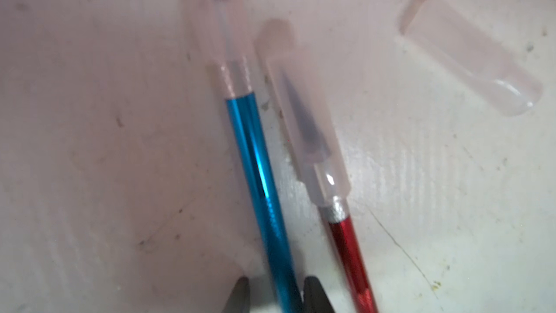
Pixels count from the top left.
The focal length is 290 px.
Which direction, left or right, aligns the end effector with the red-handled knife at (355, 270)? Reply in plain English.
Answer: The red-handled knife at (355, 270) is positioned to the gripper's right.
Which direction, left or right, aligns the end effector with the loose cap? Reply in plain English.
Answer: The loose cap is positioned to the gripper's right.
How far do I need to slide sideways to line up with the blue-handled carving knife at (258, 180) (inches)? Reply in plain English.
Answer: Centering the tool tip on the blue-handled carving knife at (258, 180) calls for a sideways translation of 0.2 in left.
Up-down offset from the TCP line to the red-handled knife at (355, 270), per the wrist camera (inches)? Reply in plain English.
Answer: In the gripper's own frame, the red-handled knife at (355, 270)'s up/down displacement from the approach line is 0.2 in up.
